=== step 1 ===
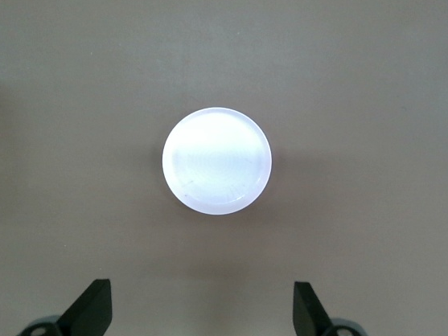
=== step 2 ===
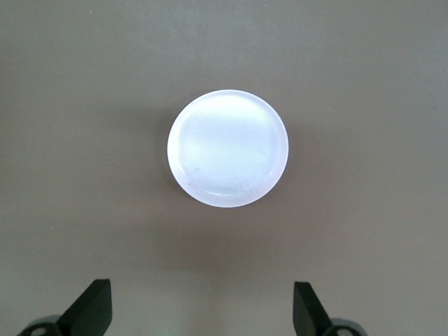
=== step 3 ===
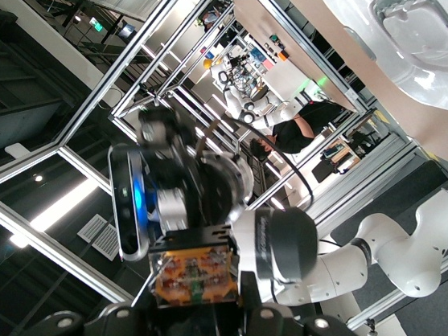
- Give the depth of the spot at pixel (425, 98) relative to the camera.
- 39 centimeters
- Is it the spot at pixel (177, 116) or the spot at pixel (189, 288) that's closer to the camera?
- the spot at pixel (189, 288)
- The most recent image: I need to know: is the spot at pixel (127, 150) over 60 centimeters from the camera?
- no
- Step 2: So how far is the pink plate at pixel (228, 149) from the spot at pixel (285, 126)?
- 10 centimeters
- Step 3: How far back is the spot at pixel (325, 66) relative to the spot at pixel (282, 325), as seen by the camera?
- 194 centimeters
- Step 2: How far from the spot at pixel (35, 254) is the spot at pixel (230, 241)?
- 34 centimeters
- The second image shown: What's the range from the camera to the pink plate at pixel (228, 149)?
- 49 centimeters
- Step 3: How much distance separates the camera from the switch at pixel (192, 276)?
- 14 centimeters
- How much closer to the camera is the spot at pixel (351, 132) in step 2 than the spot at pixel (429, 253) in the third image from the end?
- 9 centimeters
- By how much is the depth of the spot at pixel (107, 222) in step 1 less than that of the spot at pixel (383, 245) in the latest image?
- 26 centimeters
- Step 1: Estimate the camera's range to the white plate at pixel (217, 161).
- 54 centimeters
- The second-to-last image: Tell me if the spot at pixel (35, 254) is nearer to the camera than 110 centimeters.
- yes
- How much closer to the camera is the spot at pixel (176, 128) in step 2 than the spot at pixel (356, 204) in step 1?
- 9 centimeters
